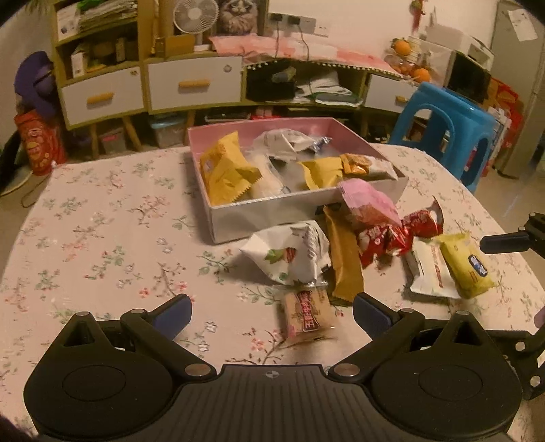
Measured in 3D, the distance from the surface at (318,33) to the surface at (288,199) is 125 centimeters.
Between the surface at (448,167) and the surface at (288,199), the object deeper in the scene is the surface at (448,167).
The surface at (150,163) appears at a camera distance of 35 centimeters.
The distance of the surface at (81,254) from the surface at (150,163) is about 18 centimeters.
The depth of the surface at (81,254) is 22 centimeters.
